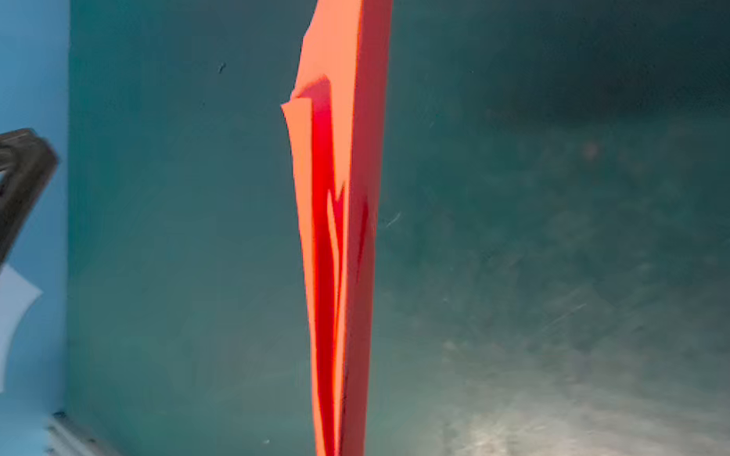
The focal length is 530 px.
The distance from the camera to the spot at pixel (491, 454) is twenty-seven centimetres.
The z-distance from the camera to the spot at pixel (625, 235) is twenty-three centimetres.
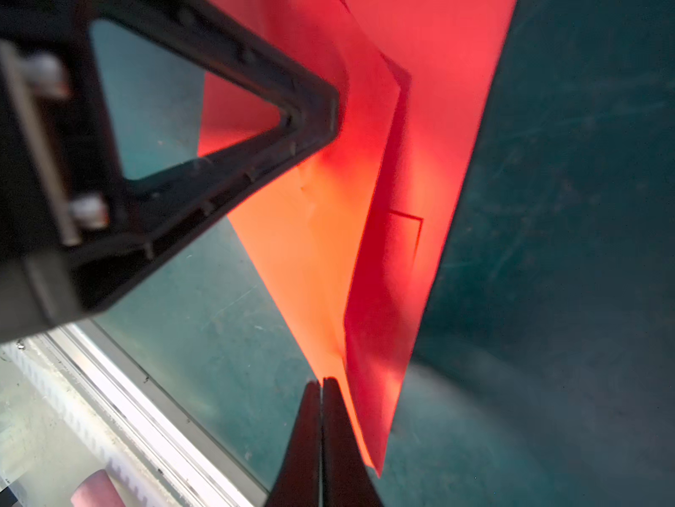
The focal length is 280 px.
The distance from the camera to the spot at pixel (484, 460) is eleven centimetres.
The z-distance from the camera to the spot at pixel (192, 156) is twelve centimetres.
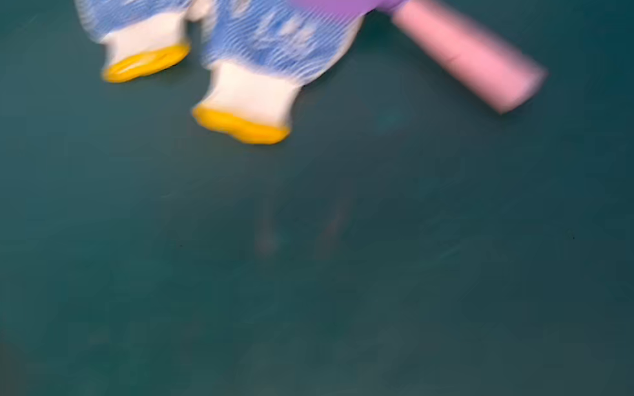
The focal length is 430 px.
The distance from the camera to the spot at pixel (354, 373) is twenty-seven centimetres.
The z-distance from the camera to the spot at pixel (367, 9) is thirty-three centimetres.
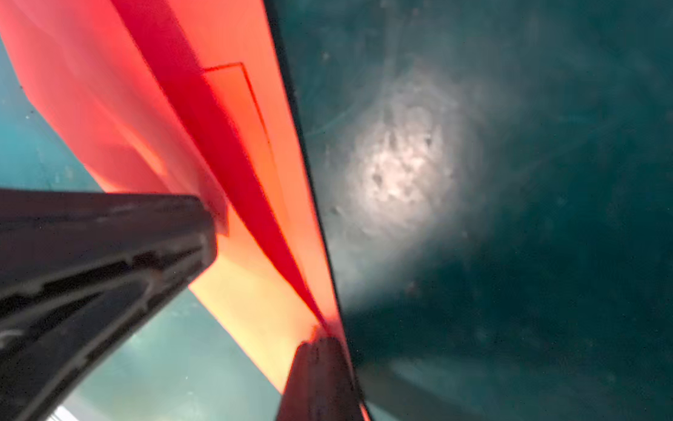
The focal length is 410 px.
The distance from the camera to the spot at pixel (175, 226) is eight centimetres.
The z-distance from the camera to the spot at pixel (521, 274) is seven centimetres.
